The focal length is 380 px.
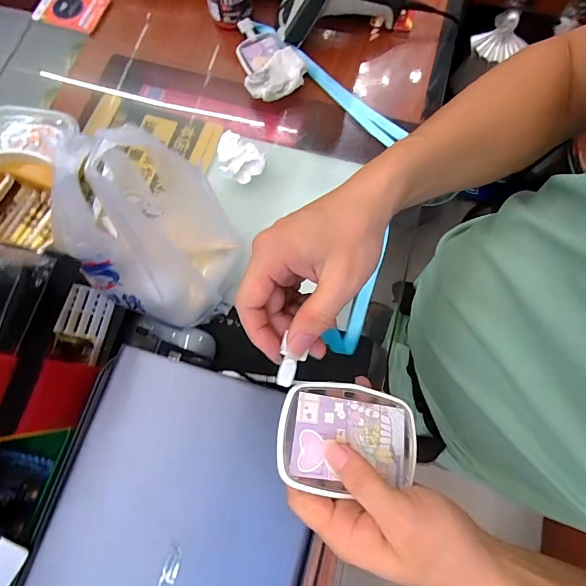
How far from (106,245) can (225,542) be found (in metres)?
0.305

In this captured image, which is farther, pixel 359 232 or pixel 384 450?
pixel 384 450

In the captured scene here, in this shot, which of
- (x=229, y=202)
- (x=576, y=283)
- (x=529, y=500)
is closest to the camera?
(x=576, y=283)

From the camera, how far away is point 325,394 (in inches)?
11.11

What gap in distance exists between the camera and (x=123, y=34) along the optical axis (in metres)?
0.631

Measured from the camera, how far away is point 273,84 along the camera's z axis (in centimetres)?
52.7

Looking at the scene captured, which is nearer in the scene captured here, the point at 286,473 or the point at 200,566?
the point at 286,473

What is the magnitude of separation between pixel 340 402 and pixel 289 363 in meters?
0.053

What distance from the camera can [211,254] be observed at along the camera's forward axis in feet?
1.424

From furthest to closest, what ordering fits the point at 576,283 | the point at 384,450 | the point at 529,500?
the point at 529,500
the point at 384,450
the point at 576,283

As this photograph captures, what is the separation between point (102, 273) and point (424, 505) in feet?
1.089

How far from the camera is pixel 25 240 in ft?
1.494

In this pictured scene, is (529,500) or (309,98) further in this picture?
(309,98)

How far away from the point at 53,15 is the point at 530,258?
29.40 inches

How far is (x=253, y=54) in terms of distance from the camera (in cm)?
56.7

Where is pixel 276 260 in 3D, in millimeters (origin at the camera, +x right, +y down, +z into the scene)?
(-10, -20, 236)

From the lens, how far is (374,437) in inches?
11.14

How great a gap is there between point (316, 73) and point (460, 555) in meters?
0.582

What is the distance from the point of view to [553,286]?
245mm

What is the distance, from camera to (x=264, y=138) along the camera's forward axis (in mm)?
611

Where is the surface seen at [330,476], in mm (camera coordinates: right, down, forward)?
(25, 124, 265)

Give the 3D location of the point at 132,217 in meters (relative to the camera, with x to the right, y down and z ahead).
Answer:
(-0.132, -0.062, 0.315)

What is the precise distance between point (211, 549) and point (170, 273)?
27.0 cm
